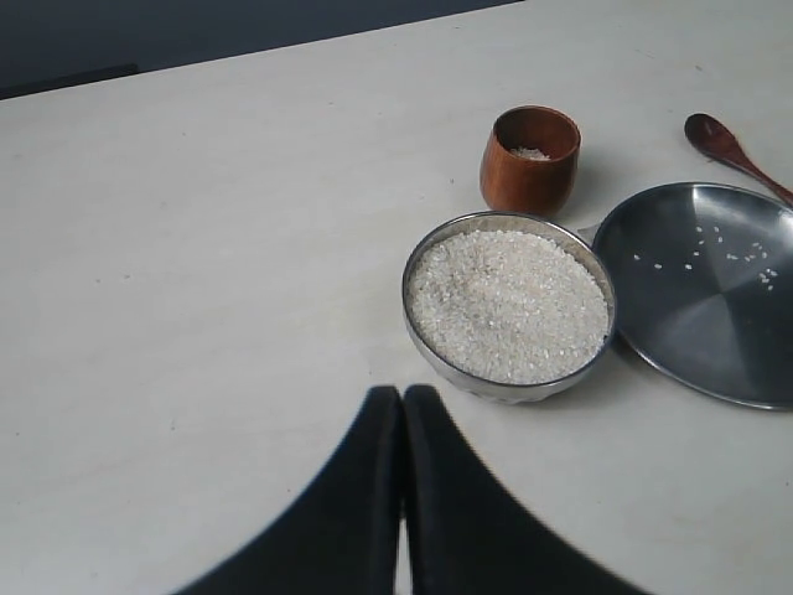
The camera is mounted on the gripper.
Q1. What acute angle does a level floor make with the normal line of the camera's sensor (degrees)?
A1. 55°

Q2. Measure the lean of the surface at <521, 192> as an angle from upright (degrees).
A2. 3°

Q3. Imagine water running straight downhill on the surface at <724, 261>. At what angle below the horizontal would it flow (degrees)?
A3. 10°

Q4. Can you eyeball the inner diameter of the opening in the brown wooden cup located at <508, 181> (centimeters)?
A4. 6.6 centimeters

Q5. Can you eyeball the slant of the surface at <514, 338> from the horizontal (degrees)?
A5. 10°

